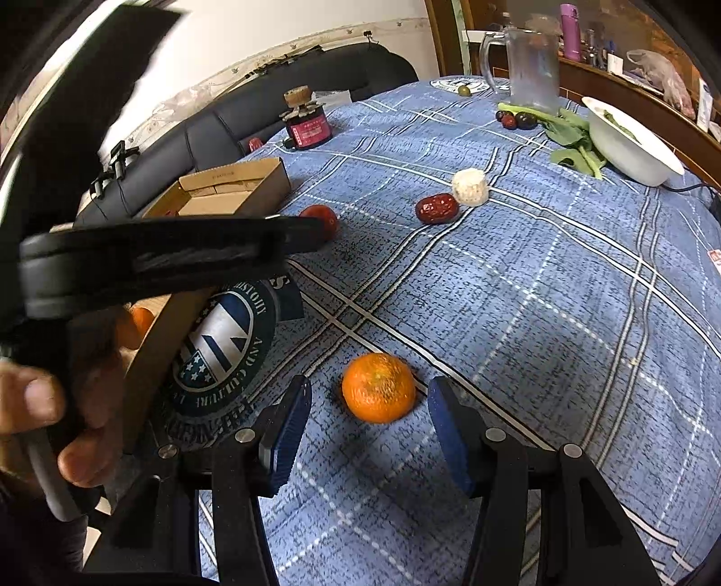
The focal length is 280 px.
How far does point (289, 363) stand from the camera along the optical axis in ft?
0.508

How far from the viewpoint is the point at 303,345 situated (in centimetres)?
16.0

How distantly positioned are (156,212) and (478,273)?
0.397 m

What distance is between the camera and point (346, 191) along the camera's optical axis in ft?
0.794

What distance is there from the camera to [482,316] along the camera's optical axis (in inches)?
5.69

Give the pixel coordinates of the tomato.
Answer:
(325, 216)

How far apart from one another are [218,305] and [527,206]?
0.255 m

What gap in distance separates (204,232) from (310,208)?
0.143 m

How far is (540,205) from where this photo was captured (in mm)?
178

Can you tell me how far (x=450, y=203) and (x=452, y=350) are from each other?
10.5 centimetres

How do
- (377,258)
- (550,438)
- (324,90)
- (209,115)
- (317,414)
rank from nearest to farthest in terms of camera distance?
(550,438) → (317,414) → (377,258) → (209,115) → (324,90)

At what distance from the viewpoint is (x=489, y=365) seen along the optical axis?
12.9 centimetres

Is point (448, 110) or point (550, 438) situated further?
point (448, 110)

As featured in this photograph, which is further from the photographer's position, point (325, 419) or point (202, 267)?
point (325, 419)

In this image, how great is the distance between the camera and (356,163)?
0.873 feet

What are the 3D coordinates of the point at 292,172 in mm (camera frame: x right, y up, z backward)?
(-90, 165, -294)

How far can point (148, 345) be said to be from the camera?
0.475 ft

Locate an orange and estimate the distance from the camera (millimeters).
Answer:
[377,393], 111 millimeters

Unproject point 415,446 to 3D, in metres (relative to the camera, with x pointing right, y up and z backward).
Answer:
(0.022, -0.063, -0.116)
